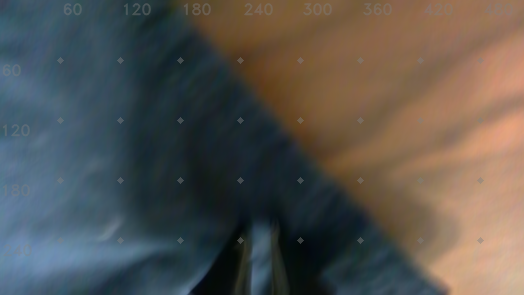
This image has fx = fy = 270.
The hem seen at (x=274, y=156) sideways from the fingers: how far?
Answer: Right by 0.005 m
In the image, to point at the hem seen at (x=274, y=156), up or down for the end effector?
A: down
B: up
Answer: B
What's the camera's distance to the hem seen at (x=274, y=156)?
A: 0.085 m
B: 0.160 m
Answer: A
